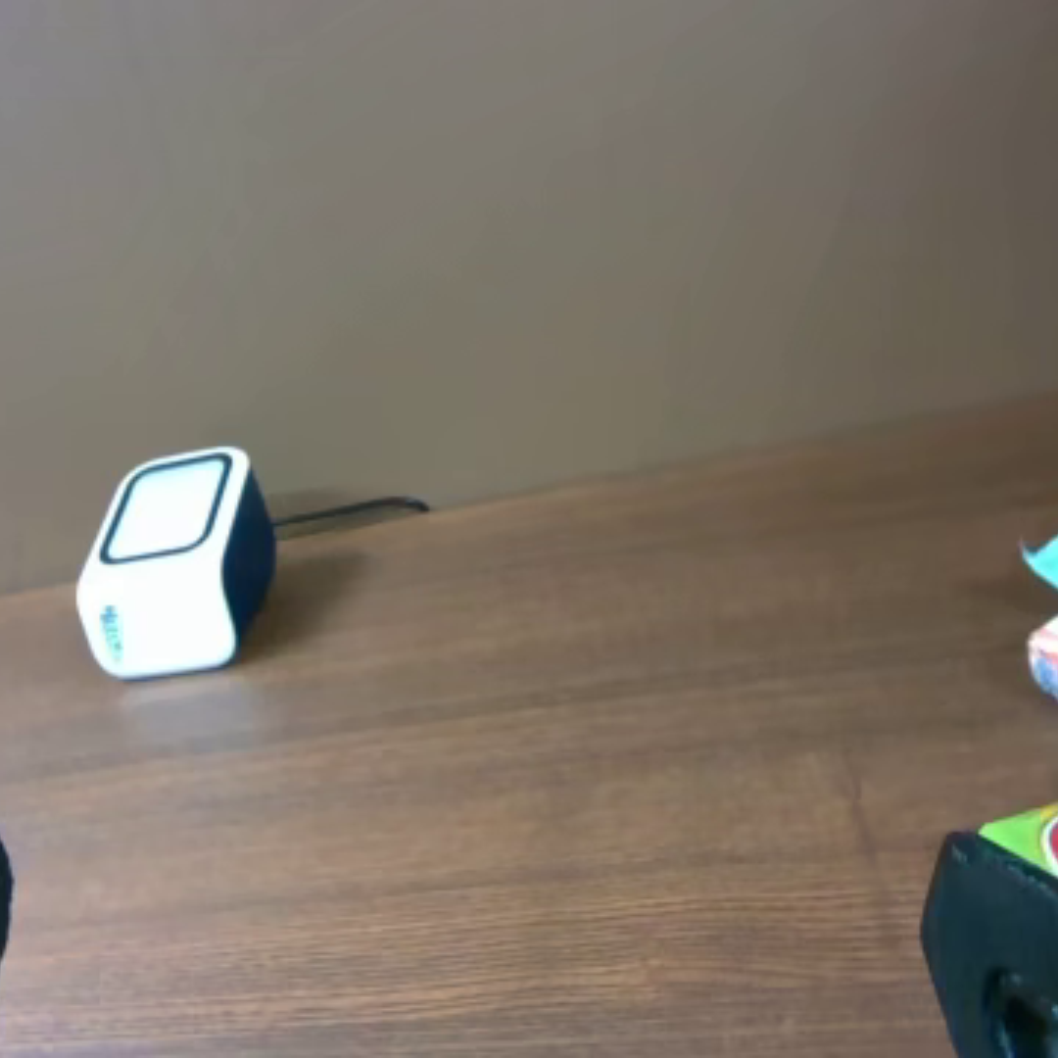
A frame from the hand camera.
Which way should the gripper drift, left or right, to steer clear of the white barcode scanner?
right
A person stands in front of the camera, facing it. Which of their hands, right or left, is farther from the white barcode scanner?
left
